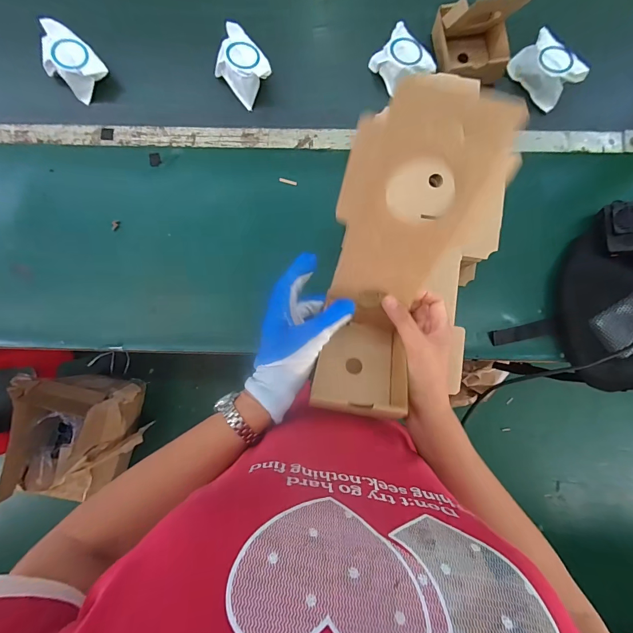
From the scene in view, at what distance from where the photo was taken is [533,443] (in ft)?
4.111

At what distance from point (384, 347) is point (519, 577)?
9.97 inches

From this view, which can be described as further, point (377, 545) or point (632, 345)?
point (632, 345)

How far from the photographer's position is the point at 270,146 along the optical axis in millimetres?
601

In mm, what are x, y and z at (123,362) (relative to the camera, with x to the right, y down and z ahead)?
(-717, 171, 1298)

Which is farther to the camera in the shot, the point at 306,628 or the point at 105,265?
the point at 105,265

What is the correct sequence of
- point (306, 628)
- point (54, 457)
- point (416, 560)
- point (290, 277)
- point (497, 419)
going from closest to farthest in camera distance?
point (306, 628) < point (416, 560) < point (290, 277) < point (54, 457) < point (497, 419)

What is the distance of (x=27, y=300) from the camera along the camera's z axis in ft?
1.845

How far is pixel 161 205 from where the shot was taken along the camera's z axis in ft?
1.929

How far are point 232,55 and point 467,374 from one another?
44.21 inches

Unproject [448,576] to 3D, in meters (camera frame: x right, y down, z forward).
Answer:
(0.072, 0.141, 0.189)

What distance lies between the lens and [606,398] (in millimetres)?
1257

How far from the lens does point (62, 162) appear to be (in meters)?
0.596

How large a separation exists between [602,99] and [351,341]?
752 mm

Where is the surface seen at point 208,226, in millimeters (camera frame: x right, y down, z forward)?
(-183, -152, 590)

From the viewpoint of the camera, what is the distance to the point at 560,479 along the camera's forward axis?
1.250 metres

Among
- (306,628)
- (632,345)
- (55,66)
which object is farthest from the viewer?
(55,66)

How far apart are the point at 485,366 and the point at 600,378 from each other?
26.75 inches

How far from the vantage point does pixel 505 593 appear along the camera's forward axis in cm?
18.4

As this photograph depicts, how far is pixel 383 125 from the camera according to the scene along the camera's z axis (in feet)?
0.799

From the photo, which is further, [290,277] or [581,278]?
[581,278]

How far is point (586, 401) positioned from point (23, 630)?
155.7cm

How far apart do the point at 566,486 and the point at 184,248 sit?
1.484 m
